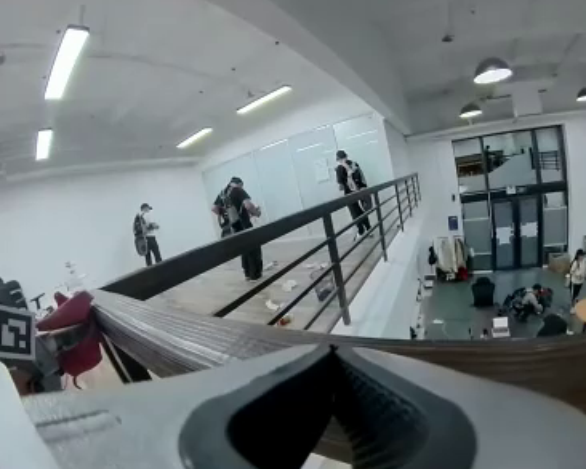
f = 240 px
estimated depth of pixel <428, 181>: 249.4 in
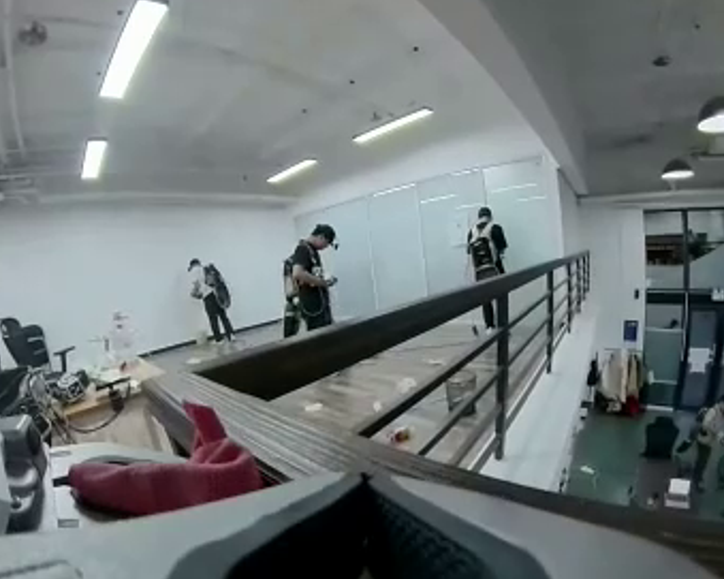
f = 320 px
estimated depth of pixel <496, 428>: 54.1 in
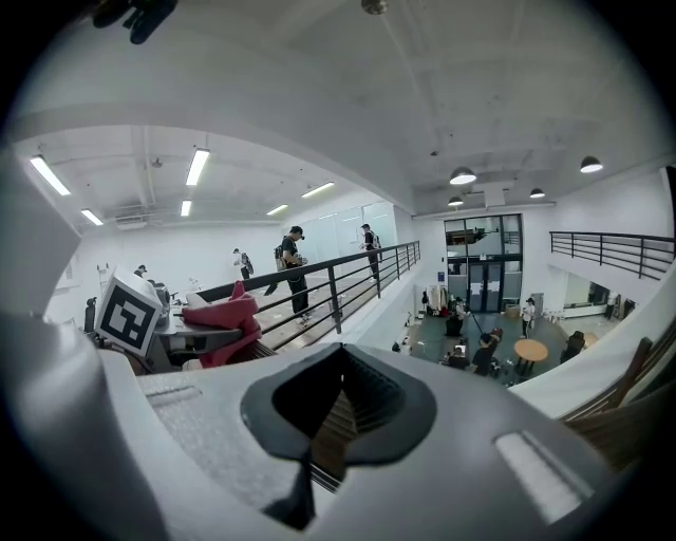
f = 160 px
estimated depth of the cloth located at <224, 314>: 7.4 in
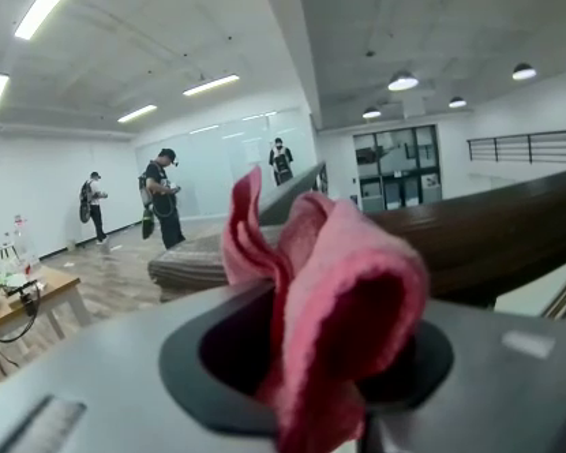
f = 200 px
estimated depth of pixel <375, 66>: 157.2 in
